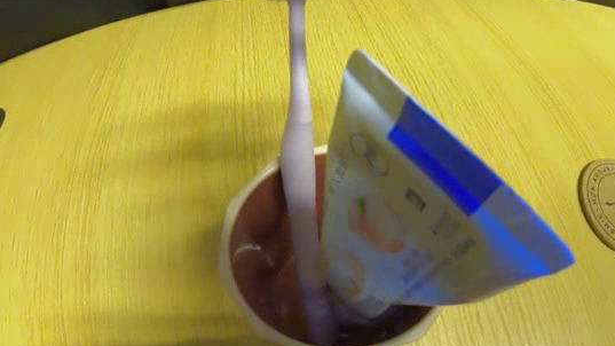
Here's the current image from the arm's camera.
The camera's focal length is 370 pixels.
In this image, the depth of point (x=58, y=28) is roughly 29.8 centimetres.
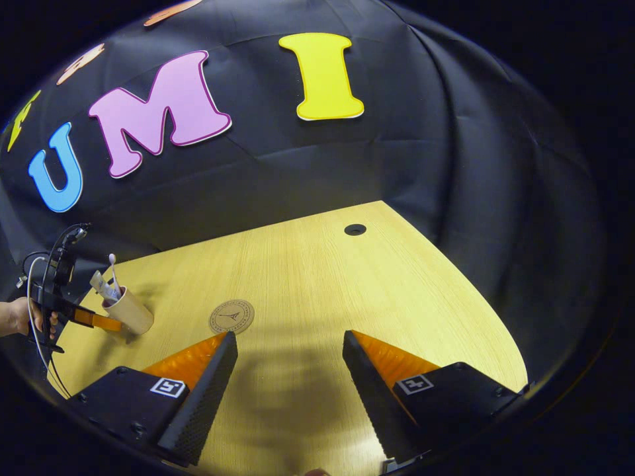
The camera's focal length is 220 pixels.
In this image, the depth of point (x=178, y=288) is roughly 40.2 centimetres.
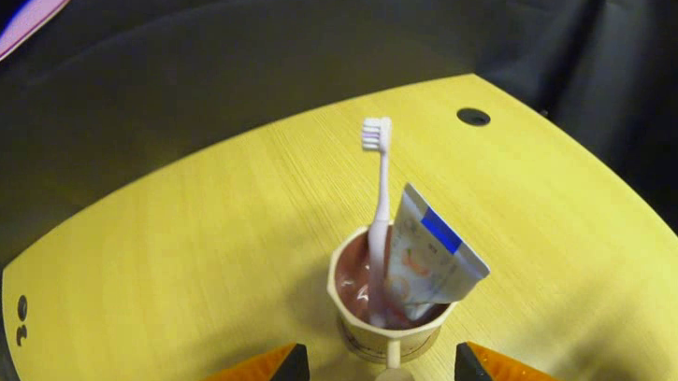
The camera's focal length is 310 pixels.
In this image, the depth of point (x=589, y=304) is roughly 20.7 centimetres.
